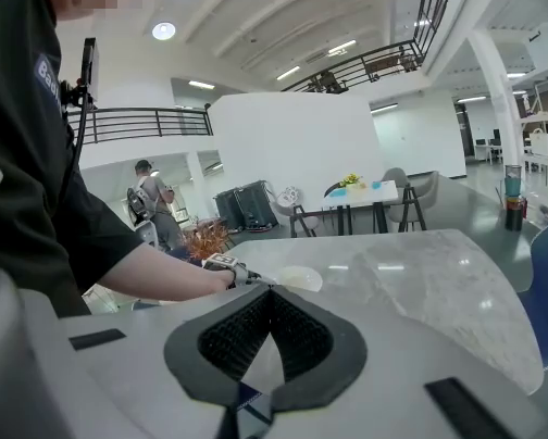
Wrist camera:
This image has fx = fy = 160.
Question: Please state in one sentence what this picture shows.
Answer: The picture shows a gripper in the foreground facing a pale marbled table, with a person in dark clothing reaching over the table in a bright, spacious indoor area.

Question: What is the depth separation between the plate located at 296,278 and the spot at pixel 225,202, the farther of the two?
Answer: 3.40 m

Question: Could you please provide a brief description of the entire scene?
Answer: The scene is a bright, high-ceilinged interior with white walls and an upper level bordered by dark railings. In the foreground, a dark-edged gripper faces a pale marbled table holding a white plate, while a person in dark clothing reaches in from the left. In the background, there are another person wearing a cap and a backpack, dark cases, and a smaller table with grey chairs and yellow flowers.

Question: What distance is there between the plate located at 296,278 and the spot at pixel 196,61?
Answer: 6.80 m

